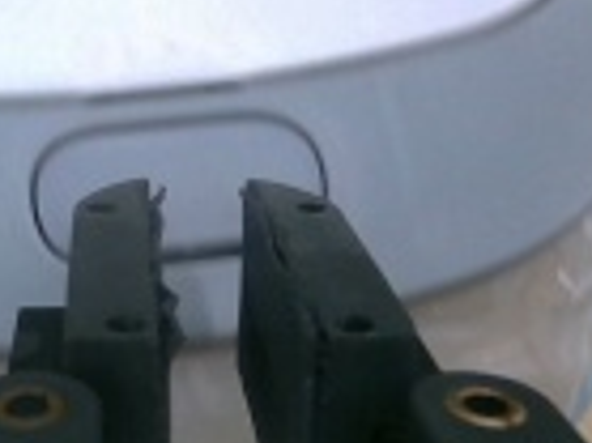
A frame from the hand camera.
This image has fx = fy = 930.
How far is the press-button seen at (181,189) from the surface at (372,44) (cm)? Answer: ~3.9 cm
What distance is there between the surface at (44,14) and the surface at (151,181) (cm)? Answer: ~3.5 cm
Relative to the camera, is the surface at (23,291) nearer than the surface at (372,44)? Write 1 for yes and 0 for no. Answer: 1
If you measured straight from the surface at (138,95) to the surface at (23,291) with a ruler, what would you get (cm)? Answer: ~3.4 cm
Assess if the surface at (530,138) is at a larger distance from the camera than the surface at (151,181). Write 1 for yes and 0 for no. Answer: 1
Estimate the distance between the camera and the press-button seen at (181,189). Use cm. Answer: ~13.1 cm
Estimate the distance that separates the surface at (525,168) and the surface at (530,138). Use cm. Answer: ~0.5 cm
